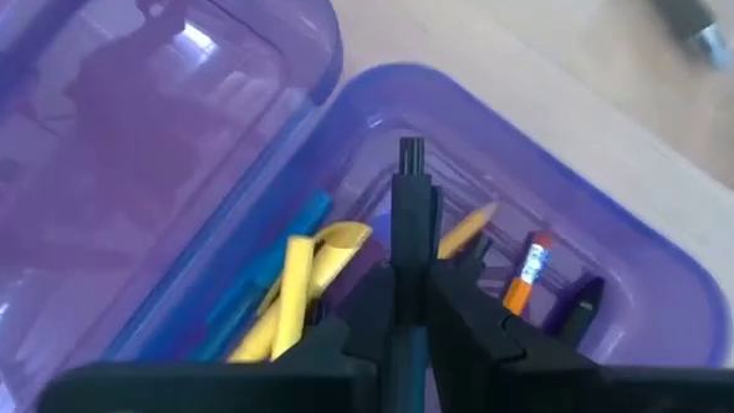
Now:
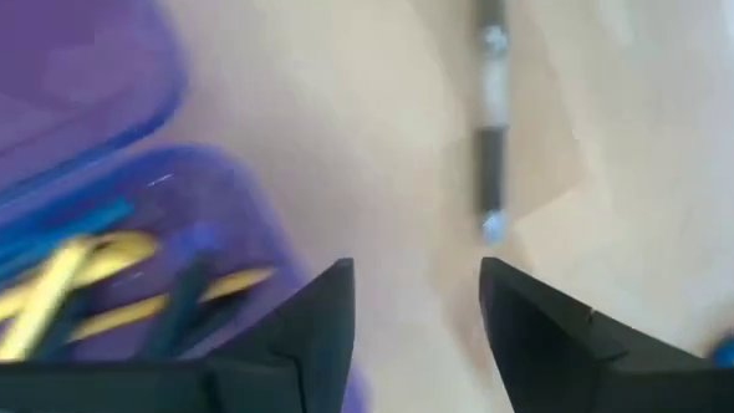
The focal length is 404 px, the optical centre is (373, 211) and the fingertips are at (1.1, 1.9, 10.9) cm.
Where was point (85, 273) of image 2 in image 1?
[316, 275]
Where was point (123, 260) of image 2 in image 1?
[344, 253]
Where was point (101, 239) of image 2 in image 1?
[317, 238]
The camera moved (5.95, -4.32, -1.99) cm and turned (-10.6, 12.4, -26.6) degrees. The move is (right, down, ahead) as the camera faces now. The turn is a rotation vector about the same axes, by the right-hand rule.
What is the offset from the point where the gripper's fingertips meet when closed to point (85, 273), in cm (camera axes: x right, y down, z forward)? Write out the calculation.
In image 1: (316, 275)
Lens distortion: small
With the camera's turn undone = (316, 275) rotated by (10.6, -12.4, 26.6) degrees = (219, 149)
Disparity in x = 219 - 85 = 134 px
Pixels from centre = 219 - 373 = -154 px
Depth = (focal length * move right - pixels from centre * move ahead) / disparity = (404 * 5.95 - (-154) * (-1.99)) / 134 = (2403.8 - 306.46) / 134 = 2097.34 / 134 = 15.7 cm
Right of the camera ~ -11.4 cm
Down from the camera ~ 2.4 cm
Offset = (right, down, depth) - fingertips = (-11.4, 2.4, 15.7) - (1.1, 1.9, 10.9) = (-12.5, 0.5, 4.8) cm
Is that point where the fingertips would close? no
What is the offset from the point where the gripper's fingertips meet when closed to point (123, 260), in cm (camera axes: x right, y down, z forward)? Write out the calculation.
In image 1: (344, 253)
Lens distortion: small
With the camera's turn undone = (344, 253) rotated by (10.6, -12.4, 26.6) degrees = (257, 142)
Disparity in x = 257 - 123 = 134 px
Pixels from centre = 257 - 373 = -116 px
Depth = (focal length * move right - pixels from centre * move ahead) / disparity = (404 * 5.95 - (-116) * (-1.99)) / 134 = (2403.8 - 230.84) / 134 = 2172.96 / 134 = 16.2 cm
Right of the camera = (x - centre x) * depth / focal length = (123 - 373) * 16.2 / 404 = -10.0 cm
Down from the camera = (y - centre y) * depth / focal length = (260 - 211) * 16.2 / 404 = 2.0 cm
Offset = (right, down, depth) - fingertips = (-10.0, 2.0, 16.2) - (1.1, 1.9, 10.9) = (-11.1, 0.1, 5.3) cm
Is that point where the fingertips would close? no
